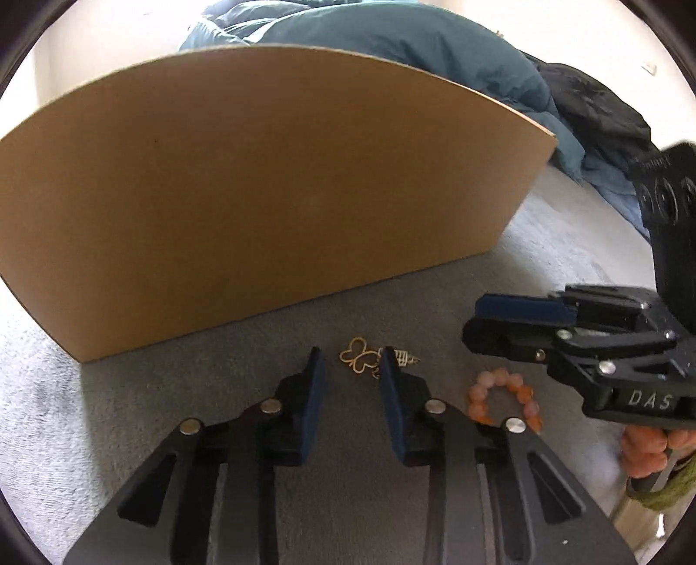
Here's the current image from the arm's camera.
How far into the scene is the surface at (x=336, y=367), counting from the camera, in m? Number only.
0.115
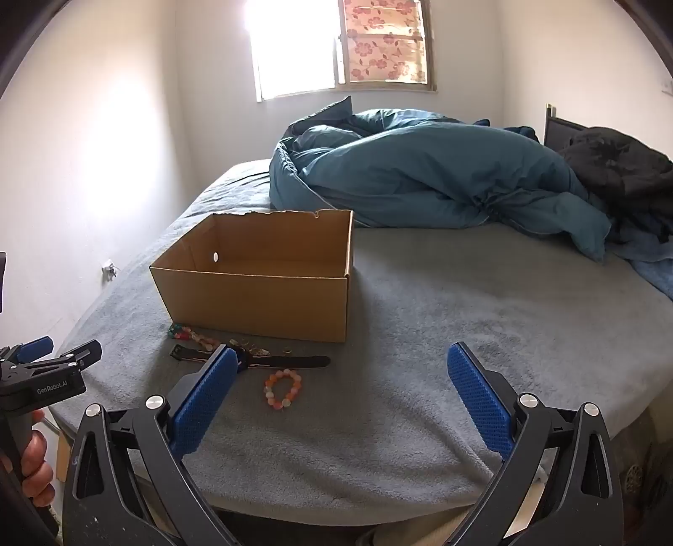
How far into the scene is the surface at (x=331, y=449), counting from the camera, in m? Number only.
0.216
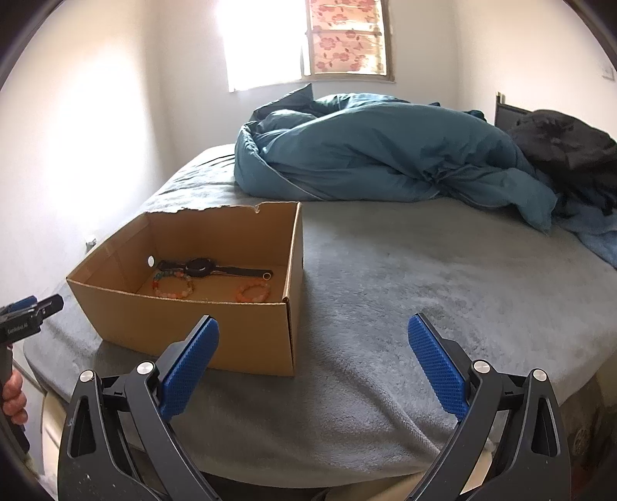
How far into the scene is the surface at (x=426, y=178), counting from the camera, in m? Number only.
0.657
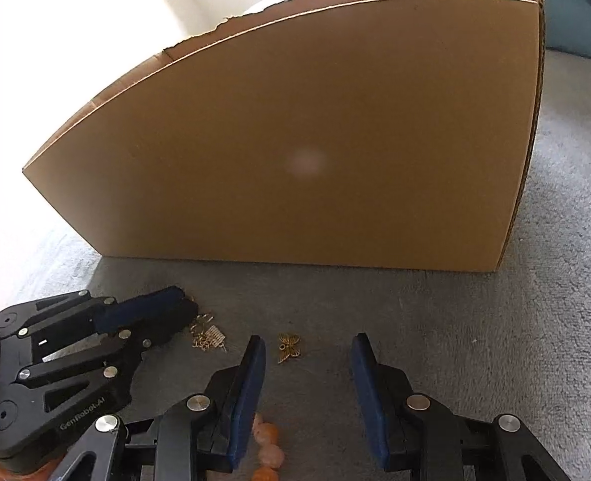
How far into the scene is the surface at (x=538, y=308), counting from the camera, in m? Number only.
0.092
